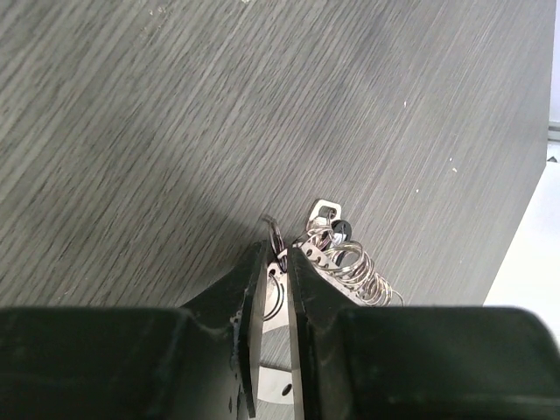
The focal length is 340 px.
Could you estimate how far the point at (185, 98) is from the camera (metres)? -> 0.110 metres
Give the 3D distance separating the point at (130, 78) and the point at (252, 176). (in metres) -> 0.057 metres
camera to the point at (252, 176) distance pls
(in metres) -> 0.138 metres
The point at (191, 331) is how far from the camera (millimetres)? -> 42 millimetres
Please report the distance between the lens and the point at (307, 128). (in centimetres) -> 15.2 centimetres
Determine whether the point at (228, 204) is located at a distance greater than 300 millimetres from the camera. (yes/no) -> no
